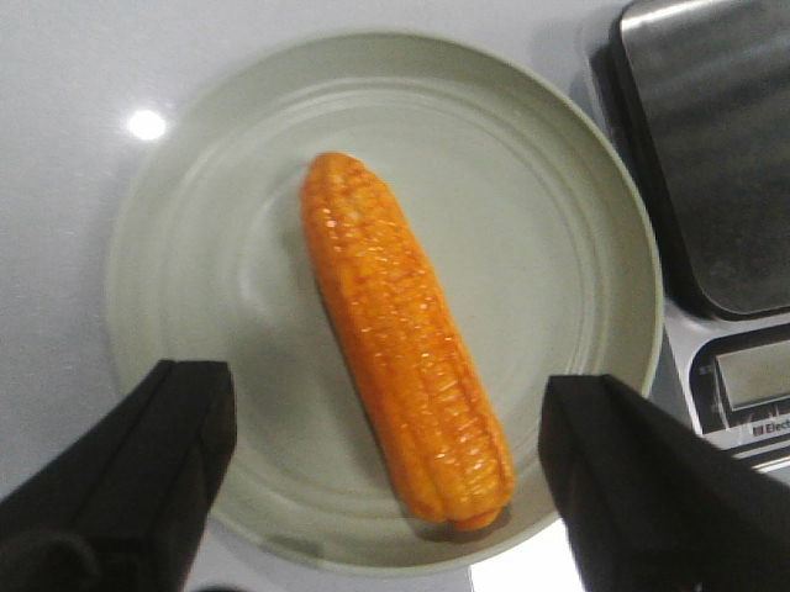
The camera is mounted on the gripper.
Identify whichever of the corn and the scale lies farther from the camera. the scale
